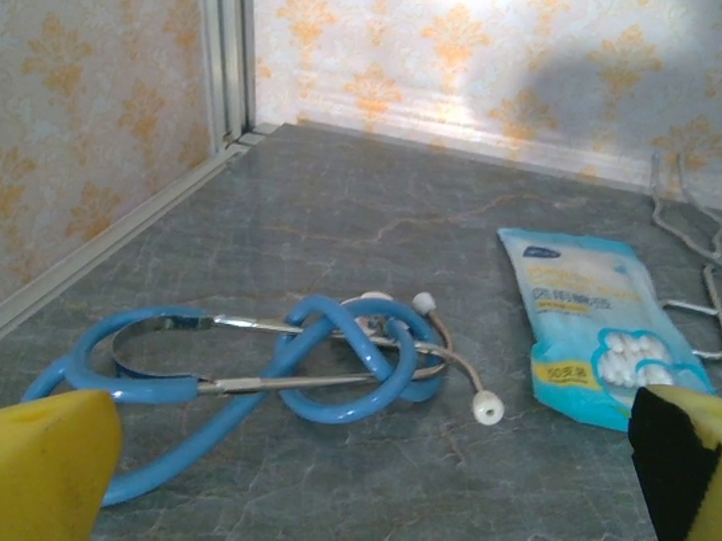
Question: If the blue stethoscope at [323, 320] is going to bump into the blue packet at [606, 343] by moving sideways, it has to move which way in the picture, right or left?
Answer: right

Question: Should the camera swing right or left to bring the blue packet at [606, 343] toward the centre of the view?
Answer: right

